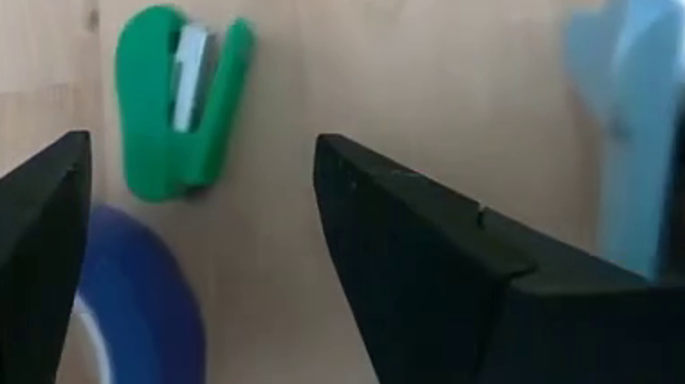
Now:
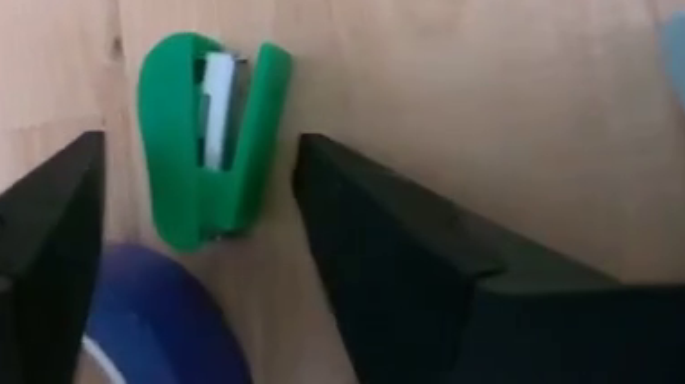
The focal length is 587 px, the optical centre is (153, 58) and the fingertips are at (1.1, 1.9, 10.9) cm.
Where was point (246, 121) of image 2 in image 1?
[214, 88]
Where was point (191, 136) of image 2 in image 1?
[164, 101]
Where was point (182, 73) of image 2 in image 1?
[158, 45]
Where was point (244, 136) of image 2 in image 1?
[211, 101]
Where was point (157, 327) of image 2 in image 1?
[124, 271]
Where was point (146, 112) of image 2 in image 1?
[123, 82]
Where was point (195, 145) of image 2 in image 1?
[166, 109]
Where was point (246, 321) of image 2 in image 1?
[201, 269]
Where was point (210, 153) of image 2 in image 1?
[179, 116]
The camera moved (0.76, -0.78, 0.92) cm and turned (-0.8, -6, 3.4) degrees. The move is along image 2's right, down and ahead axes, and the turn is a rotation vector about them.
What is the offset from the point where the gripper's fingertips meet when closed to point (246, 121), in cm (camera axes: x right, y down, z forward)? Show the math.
In image 1: (214, 88)
Lens distortion: small
With the camera's turn undone = (214, 88) rotated by (0.8, 6, -3.4) degrees = (278, 75)
Parallax in y = 75 - 121 = -46 px
Pixels from centre = 75 - 58 = 17 px
Depth = (focal length * move down - pixels from centre * move ahead) / parallax = (587 * (-0.78) - 17 * 0.92) / (-46) = (-457.86 - 15.64) / (-46) = -473.5 / (-46) = 10.3 cm
Right of the camera = (x - centre x) * depth / focal length = (246 - 153) * 10.3 / 587 = 1.6 cm
Down from the camera = (y - centre y) * depth / focal length = (121 - 58) * 10.3 / 587 = 1.1 cm
From the fingertips = (right, down, depth) - fingertips = (1.6, 1.1, 10.3) - (1.1, 1.9, 10.9) = (0.5, -0.8, -0.6) cm
Between the fingers? yes
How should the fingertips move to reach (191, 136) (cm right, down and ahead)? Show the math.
In image 1: (164, 101)
Lens distortion: small
With the camera's turn undone = (164, 101) rotated by (0.8, 6, -3.4) degrees = (228, 90)
Parallax in y = 90 - 136 = -46 px
Pixels from centre = 90 - 58 = 32 px
Depth = (focal length * move down - pixels from centre * move ahead) / parallax = (587 * (-0.78) - 32 * 0.92) / (-46) = (-457.86 - 29.44) / (-46) = -487.3 / (-46) = 10.6 cm
Right of the camera = (x - centre x) * depth / focal length = (191 - 153) * 10.6 / 587 = 0.7 cm
Down from the camera = (y - centre y) * depth / focal length = (136 - 58) * 10.6 / 587 = 1.4 cm
From the fingertips = (right, down, depth) - fingertips = (0.7, 1.4, 10.6) - (1.1, 1.9, 10.9) = (-0.4, -0.5, -0.3) cm
Between the fingers? yes
